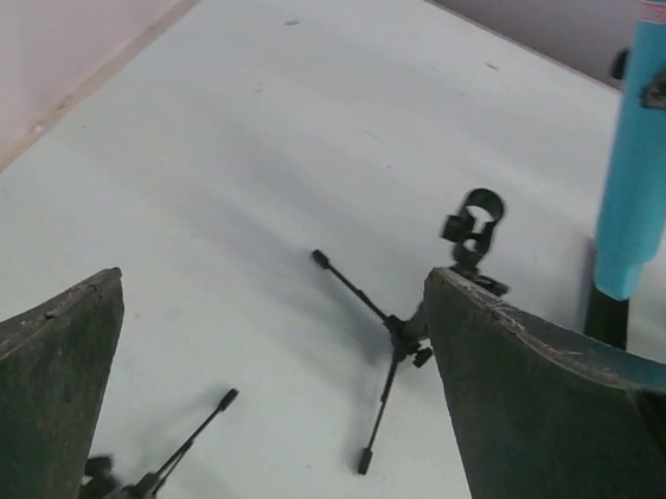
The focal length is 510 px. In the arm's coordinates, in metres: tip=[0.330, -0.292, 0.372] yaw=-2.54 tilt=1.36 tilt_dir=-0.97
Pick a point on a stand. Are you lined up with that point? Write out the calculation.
Stand: at (472, 243)
Spot straight below the gripper: (285, 420)
Error right in the picture ~ 0.136 m
Error up in the picture ~ 0.099 m
Picture right, in the arm's axes = (cos(yaw), sin(yaw)) = (cos(-2.54), sin(-2.54)) = (-0.824, -0.566)
Picture up, in the arm's axes = (-sin(yaw), cos(yaw)) = (0.566, -0.824)
Move = error right * picture right + error up * picture up = 0.136 * (-0.824, -0.566) + 0.099 * (0.566, -0.824) = (-0.056, -0.159) m
New position = tip + move = (0.330, -0.292) + (-0.056, -0.159) = (0.274, -0.451) m
Length of the move = sqrt((-0.056)**2 + (-0.159)**2) = 0.169 m
Lined up (within 0.02 m)? 0.169 >= 0.02, so no
